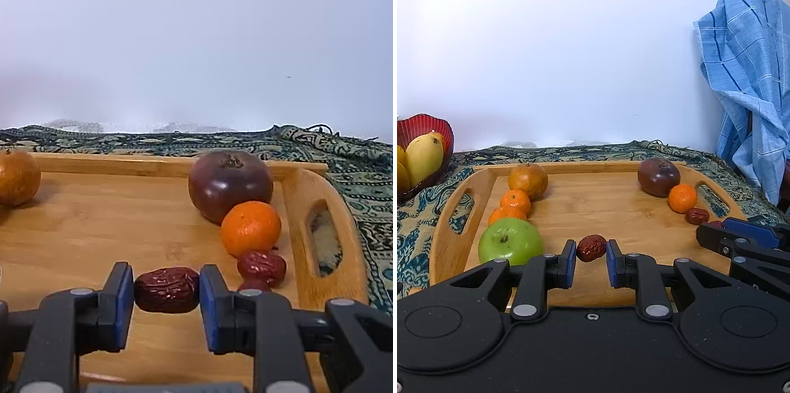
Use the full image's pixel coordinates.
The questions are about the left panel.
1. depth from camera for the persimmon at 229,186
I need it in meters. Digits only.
0.302
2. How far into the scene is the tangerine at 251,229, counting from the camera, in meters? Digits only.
0.268
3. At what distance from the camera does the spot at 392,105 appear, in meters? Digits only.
0.602
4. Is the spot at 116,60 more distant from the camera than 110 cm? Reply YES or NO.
NO
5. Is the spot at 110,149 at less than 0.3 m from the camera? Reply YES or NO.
NO
